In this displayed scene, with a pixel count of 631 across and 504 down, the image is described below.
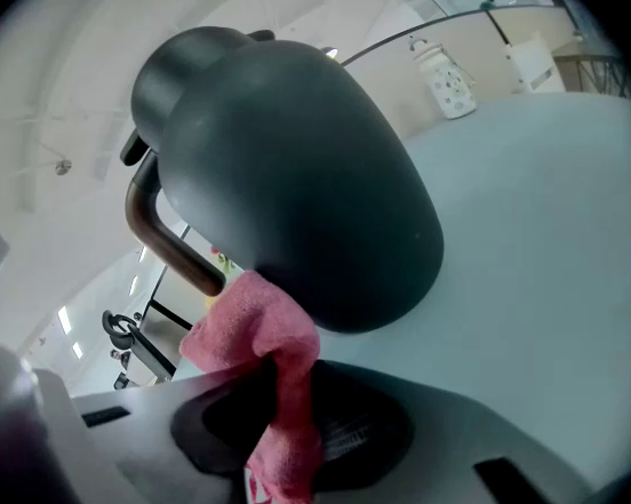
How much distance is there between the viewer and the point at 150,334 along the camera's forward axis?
617 millimetres

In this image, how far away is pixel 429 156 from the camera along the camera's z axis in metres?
0.251

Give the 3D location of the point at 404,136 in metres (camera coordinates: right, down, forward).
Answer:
(0.237, -0.308, 0.402)

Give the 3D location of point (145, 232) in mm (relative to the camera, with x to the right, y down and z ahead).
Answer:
(-129, -19, 97)

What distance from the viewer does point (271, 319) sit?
0.089 meters

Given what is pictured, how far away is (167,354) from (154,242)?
3.767 feet

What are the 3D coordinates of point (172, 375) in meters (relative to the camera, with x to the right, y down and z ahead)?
(-0.573, 0.487, 0.447)

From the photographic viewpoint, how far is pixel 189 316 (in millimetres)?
605

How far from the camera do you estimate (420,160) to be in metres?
0.262

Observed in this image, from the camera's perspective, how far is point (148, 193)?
0.094 metres

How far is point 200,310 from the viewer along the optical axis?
1.956ft

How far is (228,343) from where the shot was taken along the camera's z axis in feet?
0.277

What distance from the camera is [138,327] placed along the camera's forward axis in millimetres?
582
